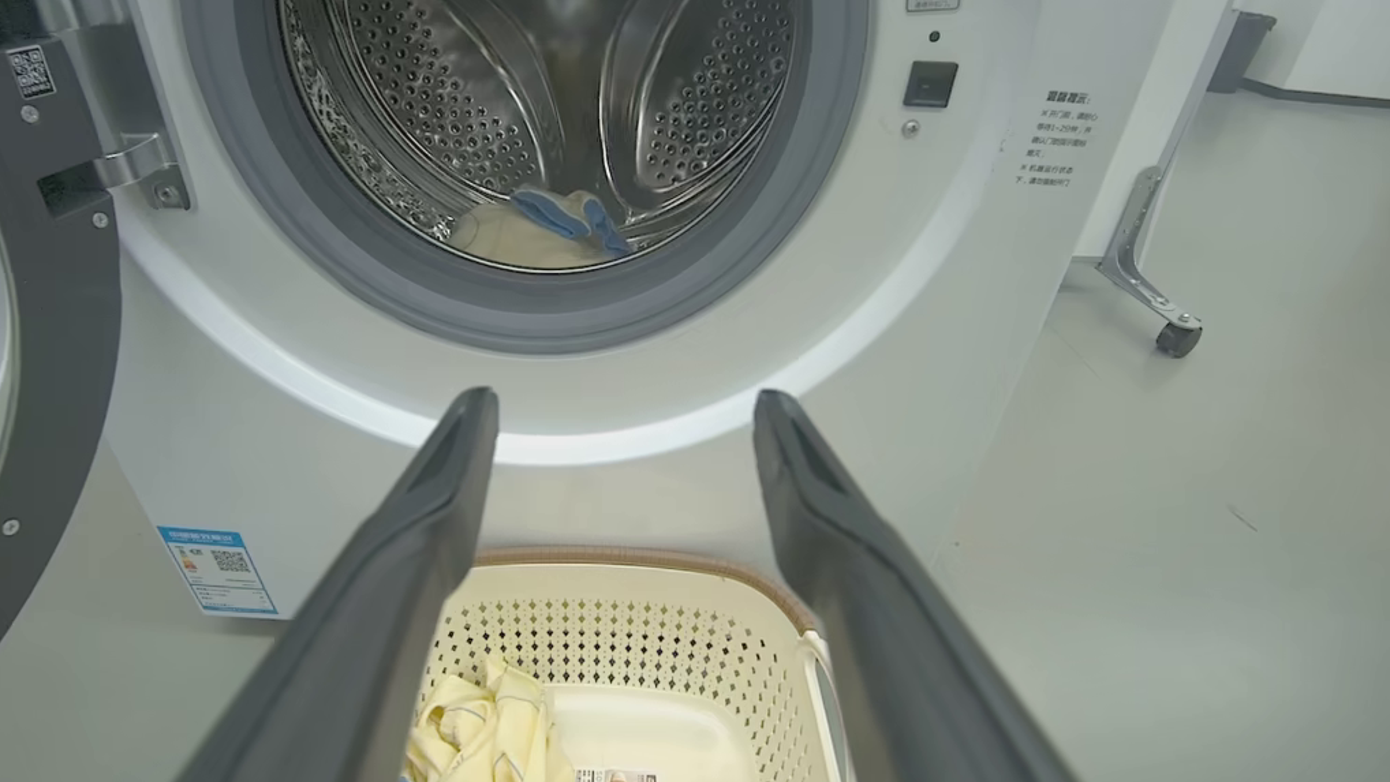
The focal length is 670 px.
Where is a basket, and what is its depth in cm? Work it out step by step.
Location: (669, 646)
Edges: (633, 770), (642, 552)
Size in the image = √((642 - 633)² + (770 - 552)²) = 218 px
Real size ≈ 16.8 cm
Distance from the camera = focal length · real size / size in the image = 670 · 16.8 / 218 = 51.6 cm
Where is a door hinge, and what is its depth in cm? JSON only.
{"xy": [86, 15], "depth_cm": 29.6}
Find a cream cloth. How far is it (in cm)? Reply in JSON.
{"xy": [488, 766], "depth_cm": 41.3}
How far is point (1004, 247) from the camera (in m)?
0.35
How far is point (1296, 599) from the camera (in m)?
0.62
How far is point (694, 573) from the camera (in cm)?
48.2
